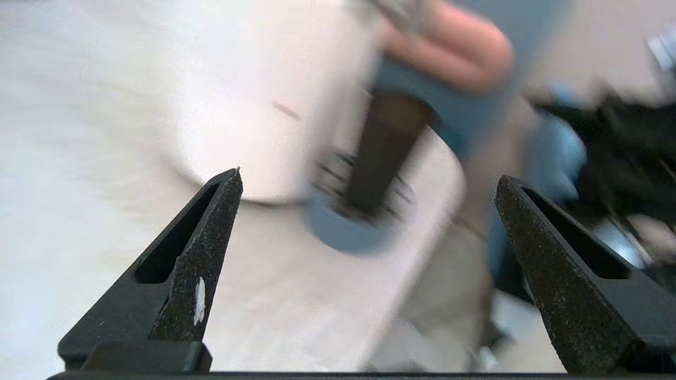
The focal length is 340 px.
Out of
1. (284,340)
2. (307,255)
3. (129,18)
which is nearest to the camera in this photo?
(284,340)

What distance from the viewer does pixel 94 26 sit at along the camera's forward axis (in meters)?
0.666

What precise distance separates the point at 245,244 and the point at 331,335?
0.137 m

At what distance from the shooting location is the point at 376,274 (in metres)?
0.403

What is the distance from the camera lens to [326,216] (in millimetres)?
396

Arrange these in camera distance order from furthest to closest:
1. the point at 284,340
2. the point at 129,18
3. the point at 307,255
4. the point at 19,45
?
the point at 129,18, the point at 19,45, the point at 307,255, the point at 284,340

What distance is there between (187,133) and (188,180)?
0.071 metres

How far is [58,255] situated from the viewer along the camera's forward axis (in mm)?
330

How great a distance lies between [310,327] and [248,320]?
6.0 cm

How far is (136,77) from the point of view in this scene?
0.572 meters

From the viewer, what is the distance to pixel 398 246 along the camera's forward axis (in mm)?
443

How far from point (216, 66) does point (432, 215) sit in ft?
1.135

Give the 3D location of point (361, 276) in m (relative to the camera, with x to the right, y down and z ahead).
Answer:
(0.027, 0.094, 0.397)

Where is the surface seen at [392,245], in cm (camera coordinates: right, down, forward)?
(6.9, 6.6, 44.0)

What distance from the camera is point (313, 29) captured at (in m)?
0.281

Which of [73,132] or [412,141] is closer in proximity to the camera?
[412,141]

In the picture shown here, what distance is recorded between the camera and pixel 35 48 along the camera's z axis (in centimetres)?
57.0

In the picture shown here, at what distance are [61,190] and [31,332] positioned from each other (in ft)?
0.547

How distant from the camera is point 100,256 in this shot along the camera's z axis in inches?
13.34

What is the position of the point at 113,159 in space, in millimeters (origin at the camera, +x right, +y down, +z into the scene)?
(-283, -44, 434)

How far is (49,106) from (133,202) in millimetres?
229
